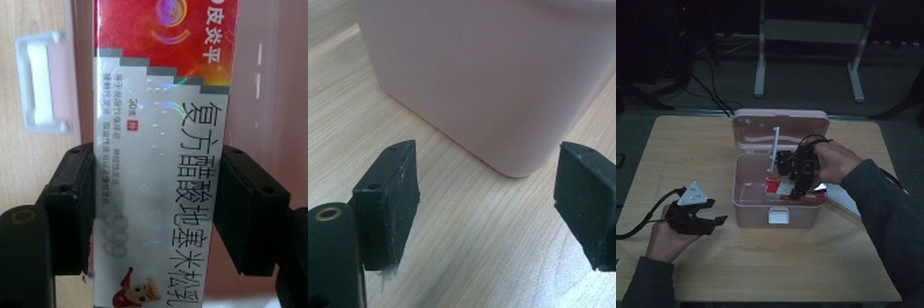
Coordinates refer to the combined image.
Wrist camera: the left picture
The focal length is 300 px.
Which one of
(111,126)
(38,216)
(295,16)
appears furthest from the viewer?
(295,16)

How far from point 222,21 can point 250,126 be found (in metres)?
0.195

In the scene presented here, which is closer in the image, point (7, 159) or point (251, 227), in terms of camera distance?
point (251, 227)

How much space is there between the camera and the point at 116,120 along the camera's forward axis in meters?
0.089

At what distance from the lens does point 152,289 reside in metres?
0.105

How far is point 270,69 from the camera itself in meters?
0.256

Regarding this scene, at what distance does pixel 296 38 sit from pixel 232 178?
0.213 meters

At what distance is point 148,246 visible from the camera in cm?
9.9

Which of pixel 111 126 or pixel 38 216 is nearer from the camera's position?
pixel 38 216

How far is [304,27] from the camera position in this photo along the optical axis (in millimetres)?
249

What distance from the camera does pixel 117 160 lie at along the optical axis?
0.302 feet

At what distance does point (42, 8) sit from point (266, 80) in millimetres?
192

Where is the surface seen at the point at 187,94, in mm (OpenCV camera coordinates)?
(10, -18, 88)

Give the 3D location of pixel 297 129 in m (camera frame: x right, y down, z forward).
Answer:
(0.125, -0.021, 0.272)

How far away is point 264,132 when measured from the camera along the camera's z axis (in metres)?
0.269

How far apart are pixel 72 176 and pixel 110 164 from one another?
17 mm

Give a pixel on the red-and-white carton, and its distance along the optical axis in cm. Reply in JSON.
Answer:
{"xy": [159, 160], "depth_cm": 9.3}

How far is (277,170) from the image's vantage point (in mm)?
279
